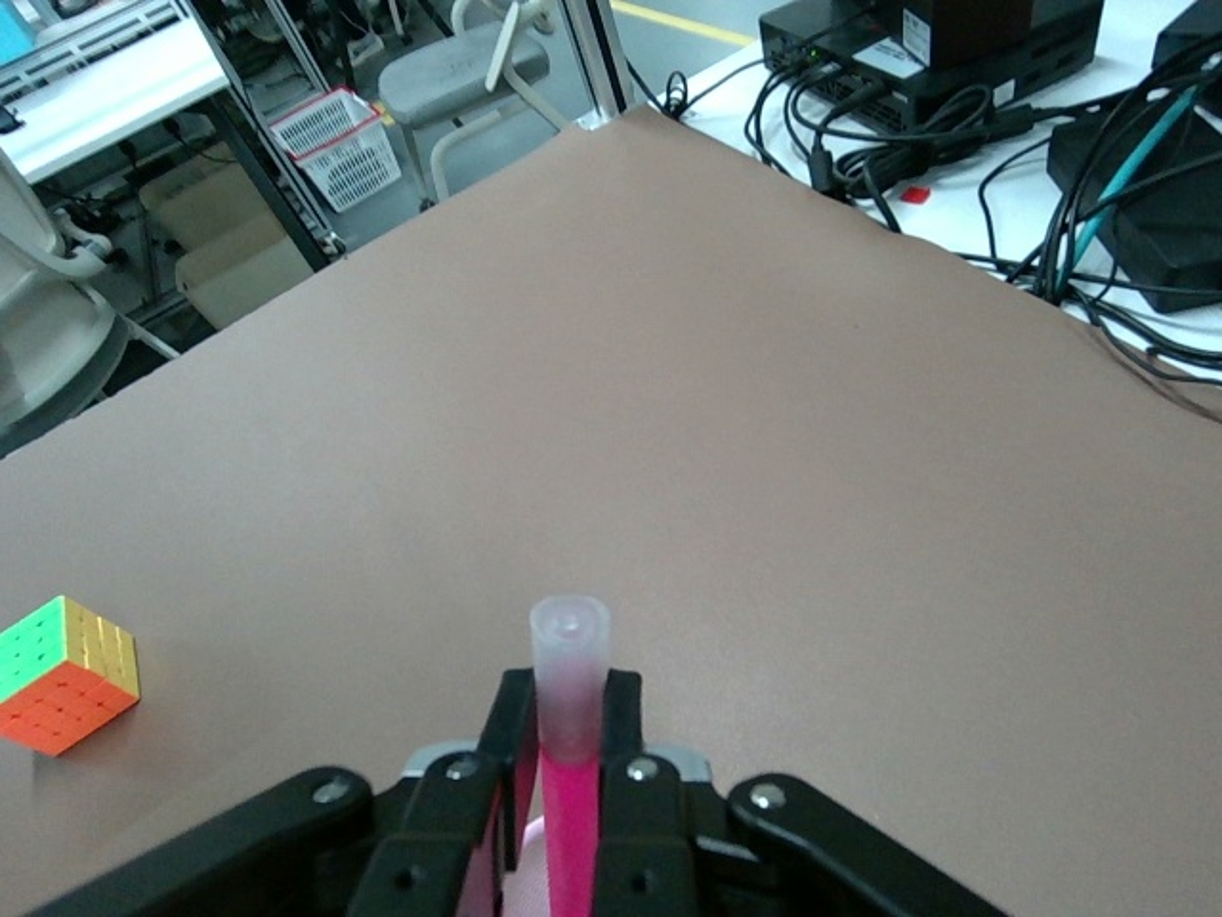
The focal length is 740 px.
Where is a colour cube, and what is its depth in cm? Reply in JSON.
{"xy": [65, 675], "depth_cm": 43.5}
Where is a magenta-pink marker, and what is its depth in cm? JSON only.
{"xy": [571, 658], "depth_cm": 14.5}
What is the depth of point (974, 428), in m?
0.423
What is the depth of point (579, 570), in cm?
44.0
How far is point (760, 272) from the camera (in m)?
0.565
